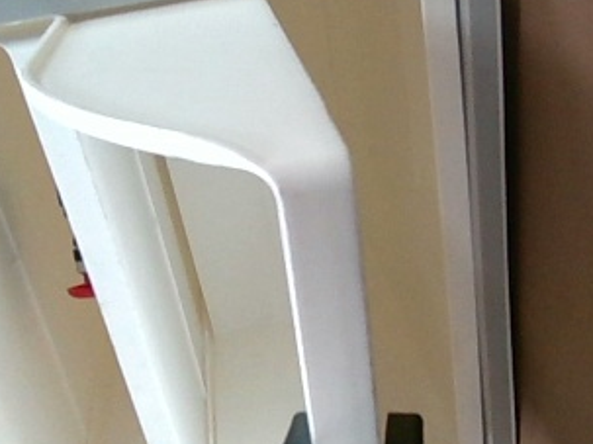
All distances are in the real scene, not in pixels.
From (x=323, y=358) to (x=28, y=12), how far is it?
0.505ft

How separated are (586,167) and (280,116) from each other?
0.128 metres

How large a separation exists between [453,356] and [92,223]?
16.4 centimetres

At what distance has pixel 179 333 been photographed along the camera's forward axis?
38.3 centimetres

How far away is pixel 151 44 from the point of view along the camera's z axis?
0.198 metres

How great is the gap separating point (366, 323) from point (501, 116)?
0.167 metres

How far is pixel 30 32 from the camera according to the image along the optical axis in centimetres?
24.0

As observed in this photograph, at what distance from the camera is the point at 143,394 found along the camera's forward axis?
311mm

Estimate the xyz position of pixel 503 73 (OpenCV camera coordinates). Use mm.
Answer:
(79, -57, 282)

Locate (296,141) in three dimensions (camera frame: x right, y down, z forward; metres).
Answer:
(0.000, -0.014, 0.129)

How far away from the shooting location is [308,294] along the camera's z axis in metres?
0.131

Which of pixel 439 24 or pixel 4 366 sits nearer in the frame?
pixel 439 24

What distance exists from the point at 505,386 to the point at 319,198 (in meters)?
0.242

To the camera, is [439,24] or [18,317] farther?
[18,317]

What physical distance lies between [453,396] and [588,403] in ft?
0.398

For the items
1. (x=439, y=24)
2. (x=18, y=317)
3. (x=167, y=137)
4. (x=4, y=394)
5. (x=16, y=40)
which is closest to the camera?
(x=167, y=137)

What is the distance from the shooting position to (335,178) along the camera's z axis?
12.5 cm

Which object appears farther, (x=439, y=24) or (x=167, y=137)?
(x=439, y=24)

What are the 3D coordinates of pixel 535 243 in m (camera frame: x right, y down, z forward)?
(0.092, 0.008, 0.285)

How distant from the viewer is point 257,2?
0.223 m

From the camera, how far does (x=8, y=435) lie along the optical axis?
1.083 feet

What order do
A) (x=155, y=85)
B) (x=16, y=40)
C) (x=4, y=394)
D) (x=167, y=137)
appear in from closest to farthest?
(x=167, y=137), (x=155, y=85), (x=16, y=40), (x=4, y=394)

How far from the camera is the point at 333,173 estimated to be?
12.5cm
